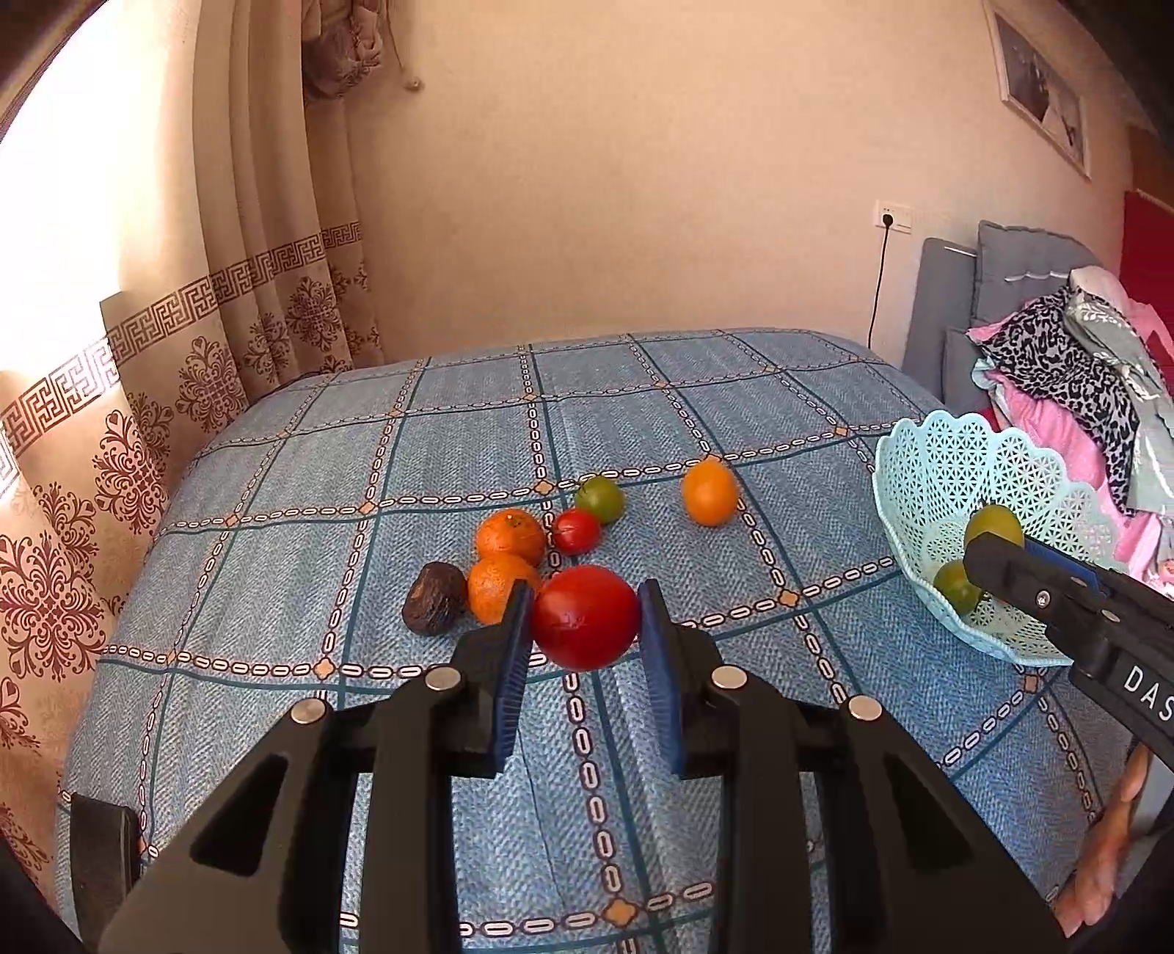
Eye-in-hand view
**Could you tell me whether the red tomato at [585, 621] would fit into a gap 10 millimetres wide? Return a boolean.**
False

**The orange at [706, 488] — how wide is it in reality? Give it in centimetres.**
Somewhere near 3.8 centimetres.

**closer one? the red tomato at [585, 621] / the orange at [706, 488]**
Looks like the red tomato.

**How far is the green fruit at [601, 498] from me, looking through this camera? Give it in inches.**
10.6 inches, roughly.

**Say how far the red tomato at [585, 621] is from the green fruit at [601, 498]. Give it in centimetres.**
I get 16.5 centimetres.

